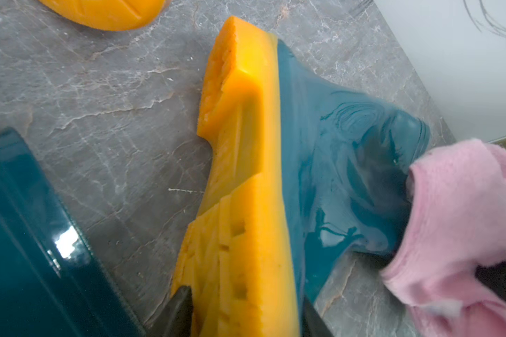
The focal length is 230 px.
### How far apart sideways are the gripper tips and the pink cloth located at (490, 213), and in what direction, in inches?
6.9 inches right or so.

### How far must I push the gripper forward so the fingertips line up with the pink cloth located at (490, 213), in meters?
Around 0.067 meters forward.

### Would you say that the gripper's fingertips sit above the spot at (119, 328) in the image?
Yes.

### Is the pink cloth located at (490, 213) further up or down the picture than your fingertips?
The pink cloth located at (490, 213) is further up in the picture.

